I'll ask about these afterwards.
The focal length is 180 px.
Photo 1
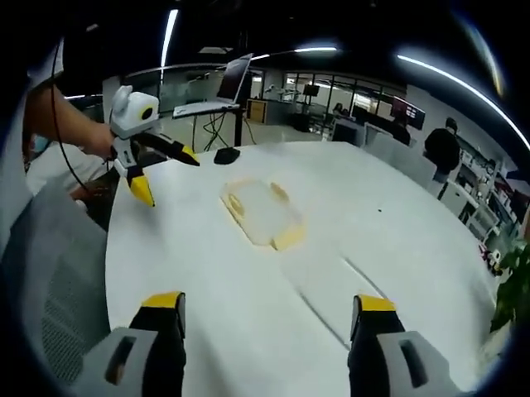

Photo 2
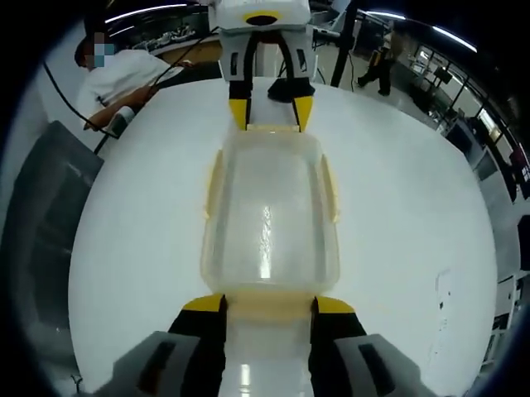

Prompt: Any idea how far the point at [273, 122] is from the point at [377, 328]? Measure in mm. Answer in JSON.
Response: {"result_mm": 317}

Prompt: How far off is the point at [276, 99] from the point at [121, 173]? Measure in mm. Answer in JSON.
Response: {"result_mm": 306}

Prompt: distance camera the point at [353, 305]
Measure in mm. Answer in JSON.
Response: {"result_mm": 145}

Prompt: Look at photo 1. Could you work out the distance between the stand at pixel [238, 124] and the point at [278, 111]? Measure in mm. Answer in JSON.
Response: {"result_mm": 3980}

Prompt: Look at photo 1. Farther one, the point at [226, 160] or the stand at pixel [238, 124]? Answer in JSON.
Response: {"result": "stand at pixel [238, 124]"}

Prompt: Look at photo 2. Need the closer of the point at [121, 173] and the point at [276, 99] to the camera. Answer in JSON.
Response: {"result": "point at [121, 173]"}

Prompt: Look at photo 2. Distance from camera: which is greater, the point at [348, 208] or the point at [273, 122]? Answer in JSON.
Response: {"result": "point at [273, 122]"}

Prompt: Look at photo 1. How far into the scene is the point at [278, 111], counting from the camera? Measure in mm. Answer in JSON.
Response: {"result_mm": 4110}

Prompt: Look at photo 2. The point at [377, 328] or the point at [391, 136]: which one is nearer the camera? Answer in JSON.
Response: {"result": "point at [377, 328]"}

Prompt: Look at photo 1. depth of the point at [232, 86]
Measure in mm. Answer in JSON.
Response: {"result_mm": 593}

